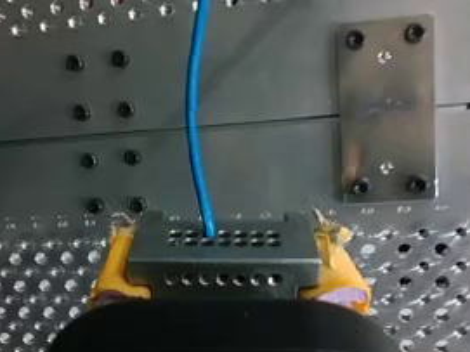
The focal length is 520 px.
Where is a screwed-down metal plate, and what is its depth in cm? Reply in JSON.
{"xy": [385, 52], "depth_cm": 28.4}
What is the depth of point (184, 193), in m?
0.331
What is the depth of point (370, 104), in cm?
29.1
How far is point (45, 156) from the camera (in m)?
0.348
